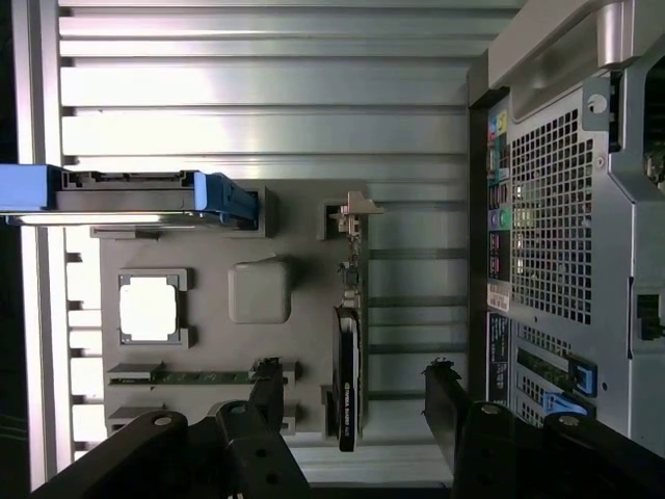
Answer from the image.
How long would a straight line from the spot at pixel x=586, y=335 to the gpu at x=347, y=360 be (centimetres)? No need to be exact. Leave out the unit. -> 13
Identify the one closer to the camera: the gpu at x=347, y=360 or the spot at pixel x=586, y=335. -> spot at pixel x=586, y=335
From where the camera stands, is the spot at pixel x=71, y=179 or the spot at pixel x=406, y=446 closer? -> spot at pixel x=71, y=179
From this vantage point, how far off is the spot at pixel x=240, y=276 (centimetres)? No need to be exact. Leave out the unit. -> 19
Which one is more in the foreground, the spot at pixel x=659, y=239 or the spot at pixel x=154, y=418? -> spot at pixel x=154, y=418
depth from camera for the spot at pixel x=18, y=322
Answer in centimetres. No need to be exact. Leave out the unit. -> 35
